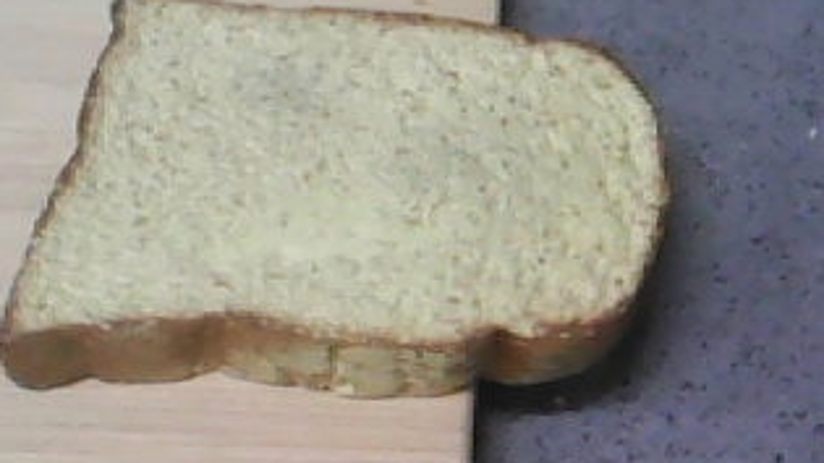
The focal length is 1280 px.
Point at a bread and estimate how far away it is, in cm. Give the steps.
Position in the image: (315, 197)
Endpoints: (54, 188), (666, 203)
Apparent span = sqrt((666 - 54)**2 + (203 - 188)**2) = 612 px
Real span ~ 14.1 cm
Depth = focal length * real span / apparent span = 1280 * 14.1 / 612 = 29.5 cm
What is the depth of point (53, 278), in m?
0.280
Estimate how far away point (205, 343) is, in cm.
28.1
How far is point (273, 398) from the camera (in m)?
0.287
